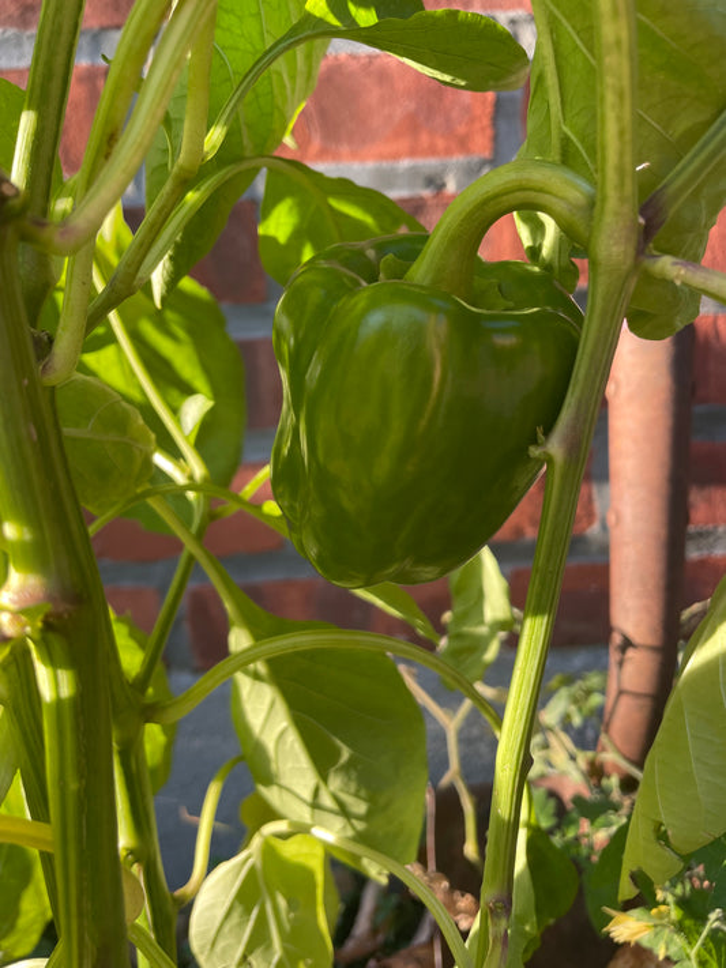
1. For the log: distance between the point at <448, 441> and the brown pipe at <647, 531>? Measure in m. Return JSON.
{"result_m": 0.382}
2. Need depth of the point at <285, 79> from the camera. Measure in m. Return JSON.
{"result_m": 0.697}
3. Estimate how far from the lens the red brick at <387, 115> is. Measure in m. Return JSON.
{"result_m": 1.146}
